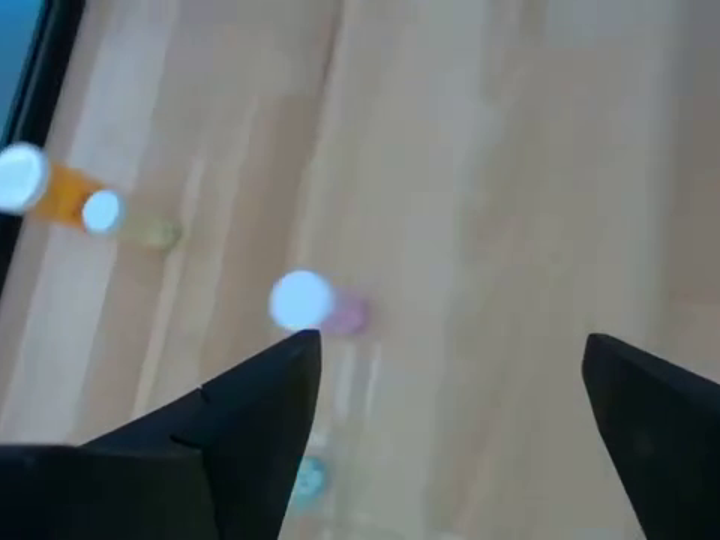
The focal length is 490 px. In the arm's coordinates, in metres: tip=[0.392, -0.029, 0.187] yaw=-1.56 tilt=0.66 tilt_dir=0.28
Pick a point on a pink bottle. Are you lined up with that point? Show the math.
Pink bottle: at (318, 306)
Going straight down, the gripper lands at: (488, 390)
Error right in the image ~ -0.069 m
Error up in the image ~ 0.033 m
Image right, in the arm's axes = (cos(yaw), sin(yaw)) = (cos(-1.56), sin(-1.56)) = (0.011, -1.000)
Image up, in the arm's axes = (-sin(yaw), cos(yaw)) = (1.000, 0.011)
Move = error right * image right + error up * image up = -0.069 * (0.011, -1.000) + 0.033 * (1.000, 0.011) = (0.032, 0.069) m
Target = tip + move = (0.392, -0.029) + (0.032, 0.069) = (0.424, 0.040) m
Distance to move = sqrt(0.032**2 + 0.069**2) = 0.076 m
Lined up (within 0.02 m)? 0.076 >= 0.02, so no
